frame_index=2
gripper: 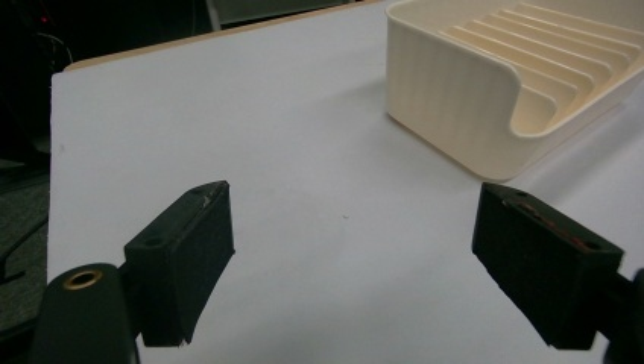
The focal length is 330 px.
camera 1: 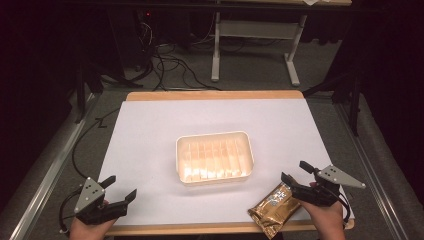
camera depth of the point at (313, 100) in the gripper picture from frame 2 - 33cm
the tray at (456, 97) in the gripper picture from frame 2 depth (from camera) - 23cm
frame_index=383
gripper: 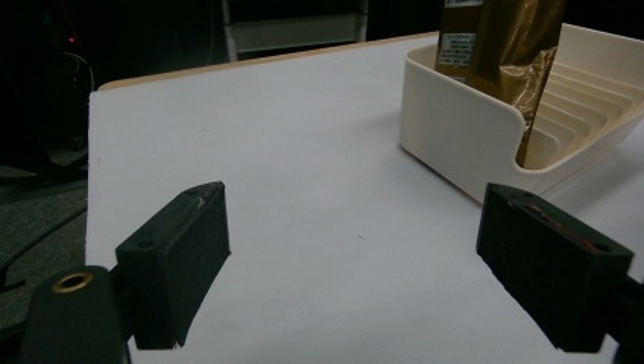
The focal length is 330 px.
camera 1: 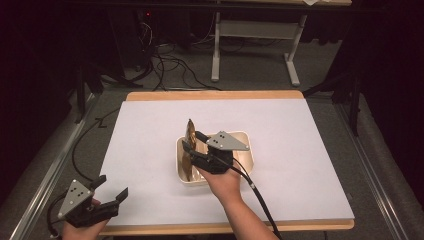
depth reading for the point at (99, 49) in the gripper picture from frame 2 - 159cm
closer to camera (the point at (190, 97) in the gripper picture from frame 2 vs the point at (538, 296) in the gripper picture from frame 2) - The point at (538, 296) in the gripper picture from frame 2
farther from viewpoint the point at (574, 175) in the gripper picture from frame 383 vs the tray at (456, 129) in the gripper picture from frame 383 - The point at (574, 175) in the gripper picture from frame 383
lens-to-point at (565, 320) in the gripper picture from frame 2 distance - 7cm
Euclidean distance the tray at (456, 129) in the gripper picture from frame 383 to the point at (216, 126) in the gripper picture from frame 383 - 24cm
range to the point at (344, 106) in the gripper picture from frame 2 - 32cm
